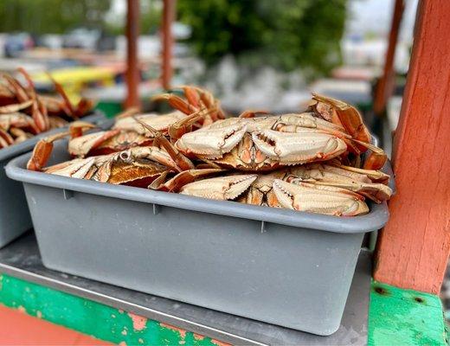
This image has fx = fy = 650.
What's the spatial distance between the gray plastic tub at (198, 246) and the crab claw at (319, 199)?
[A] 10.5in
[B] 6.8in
B
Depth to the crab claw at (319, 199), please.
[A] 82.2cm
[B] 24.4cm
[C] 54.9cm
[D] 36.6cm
A
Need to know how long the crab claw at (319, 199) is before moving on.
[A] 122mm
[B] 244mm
A
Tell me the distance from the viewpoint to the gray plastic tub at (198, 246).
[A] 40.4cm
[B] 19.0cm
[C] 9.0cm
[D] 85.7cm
D
